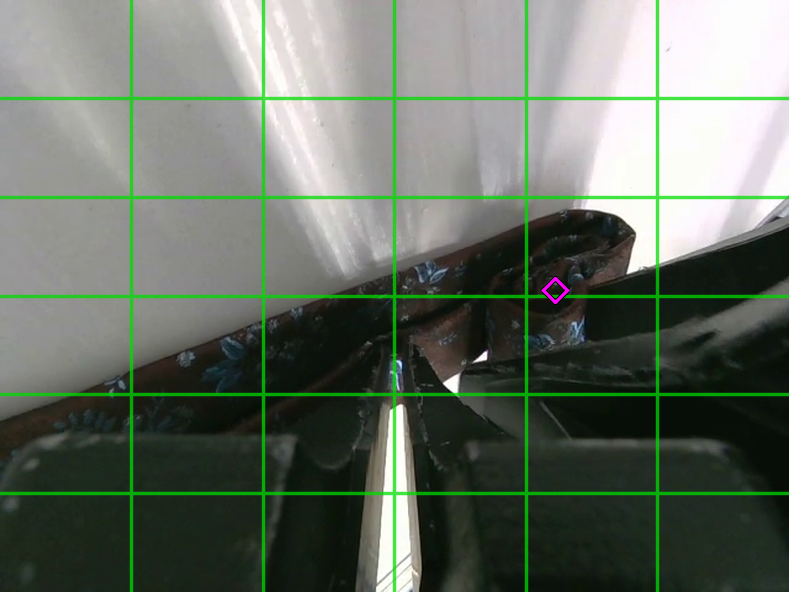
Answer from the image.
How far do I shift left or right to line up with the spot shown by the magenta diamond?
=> Right by 2.2 inches.
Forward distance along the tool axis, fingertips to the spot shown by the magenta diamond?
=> 1.1 inches.
